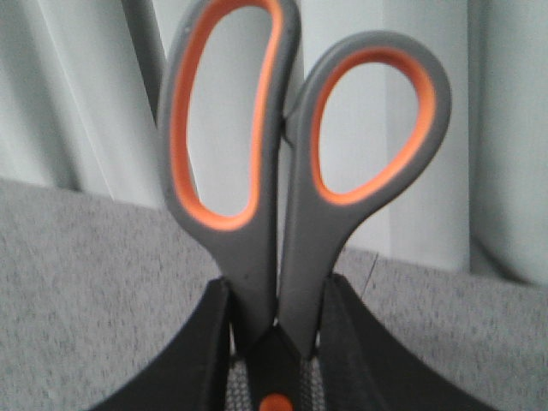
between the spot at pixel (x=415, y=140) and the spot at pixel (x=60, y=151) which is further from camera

The spot at pixel (x=60, y=151)

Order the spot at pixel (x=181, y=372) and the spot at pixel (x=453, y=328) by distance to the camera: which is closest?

The spot at pixel (x=181, y=372)

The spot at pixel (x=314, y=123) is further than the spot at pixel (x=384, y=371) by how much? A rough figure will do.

Approx. 4 cm

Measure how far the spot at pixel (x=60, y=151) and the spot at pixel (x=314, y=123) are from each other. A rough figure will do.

Approx. 48 cm

